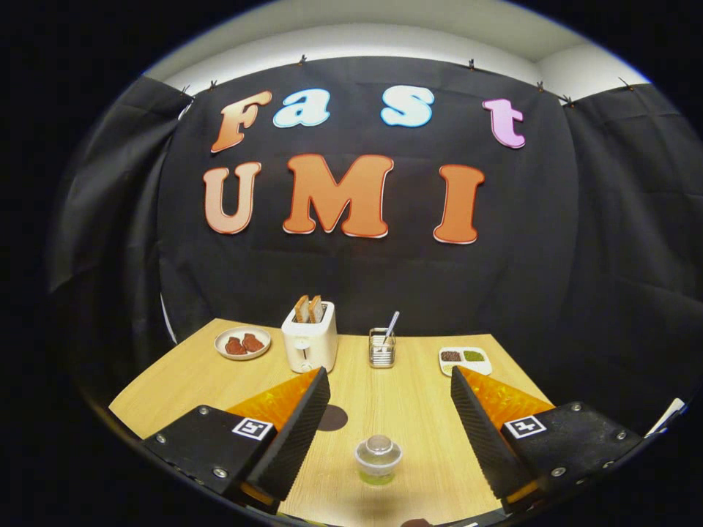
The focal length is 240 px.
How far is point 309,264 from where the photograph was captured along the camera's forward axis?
80.7 cm

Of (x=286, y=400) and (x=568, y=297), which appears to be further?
(x=568, y=297)

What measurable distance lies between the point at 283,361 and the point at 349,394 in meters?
0.238

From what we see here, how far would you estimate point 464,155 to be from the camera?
64.9 cm

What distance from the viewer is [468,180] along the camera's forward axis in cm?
66.5

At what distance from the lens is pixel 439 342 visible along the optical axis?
75.5 centimetres

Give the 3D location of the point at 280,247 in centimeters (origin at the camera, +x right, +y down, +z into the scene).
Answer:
(-25.1, -6.4, 81.4)

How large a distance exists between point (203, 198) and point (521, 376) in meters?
1.311

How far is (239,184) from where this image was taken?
778mm

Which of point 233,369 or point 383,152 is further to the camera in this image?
point 383,152

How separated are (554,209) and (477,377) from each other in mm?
890

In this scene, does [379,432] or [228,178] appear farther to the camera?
[228,178]

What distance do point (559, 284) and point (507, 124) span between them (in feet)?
2.416

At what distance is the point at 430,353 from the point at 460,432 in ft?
1.175

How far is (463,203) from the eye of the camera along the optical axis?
2.239ft

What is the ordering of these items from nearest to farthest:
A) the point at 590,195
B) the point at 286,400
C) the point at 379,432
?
the point at 286,400, the point at 379,432, the point at 590,195

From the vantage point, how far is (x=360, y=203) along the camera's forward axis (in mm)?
735

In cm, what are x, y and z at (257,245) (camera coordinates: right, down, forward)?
(-34.5, -7.6, 82.7)

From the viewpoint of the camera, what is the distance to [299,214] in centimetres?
77.3

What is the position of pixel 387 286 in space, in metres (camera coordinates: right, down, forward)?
(0.118, 0.087, 0.776)

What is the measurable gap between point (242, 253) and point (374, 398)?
2.335ft

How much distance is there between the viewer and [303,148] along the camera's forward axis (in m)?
0.721

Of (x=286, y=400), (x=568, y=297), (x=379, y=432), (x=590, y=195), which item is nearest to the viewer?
(x=286, y=400)
